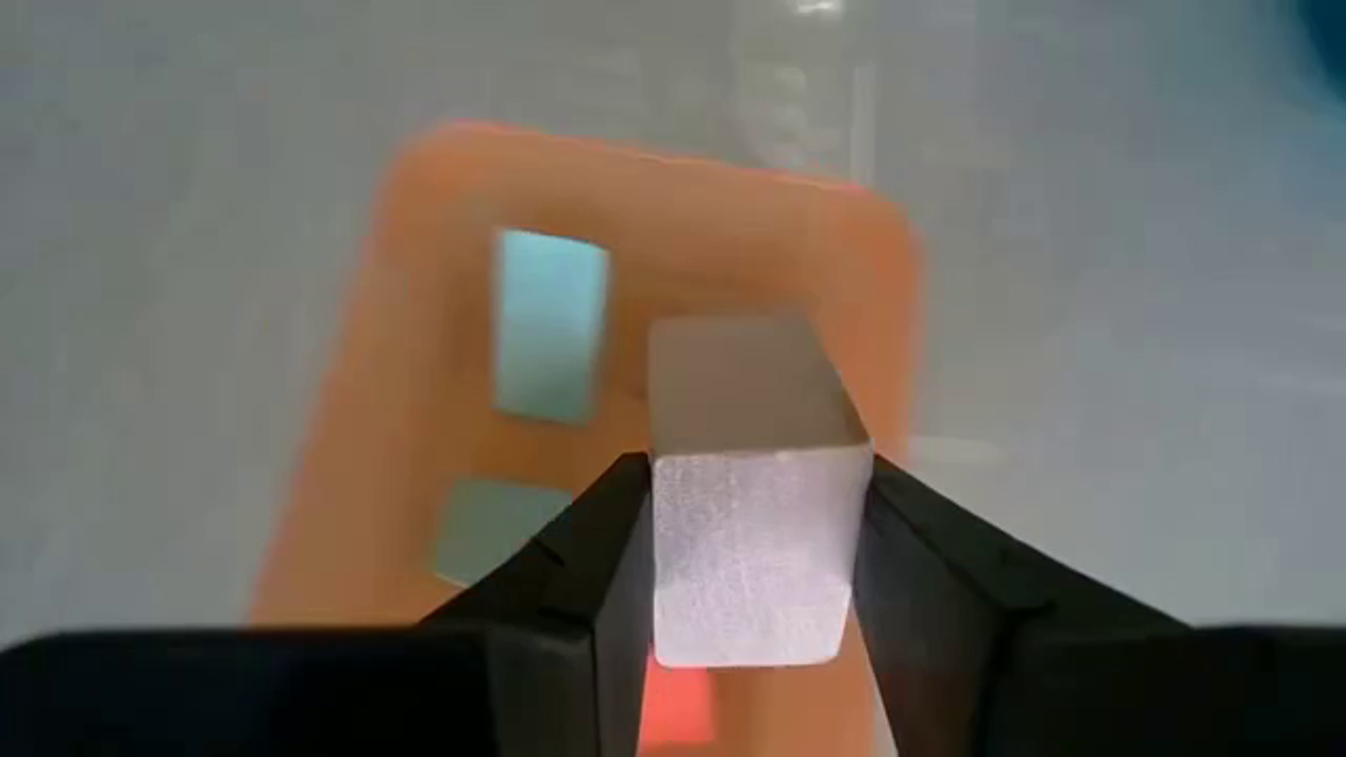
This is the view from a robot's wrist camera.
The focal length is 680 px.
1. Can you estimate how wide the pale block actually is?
~1.1 inches
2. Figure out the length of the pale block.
~2.3 inches
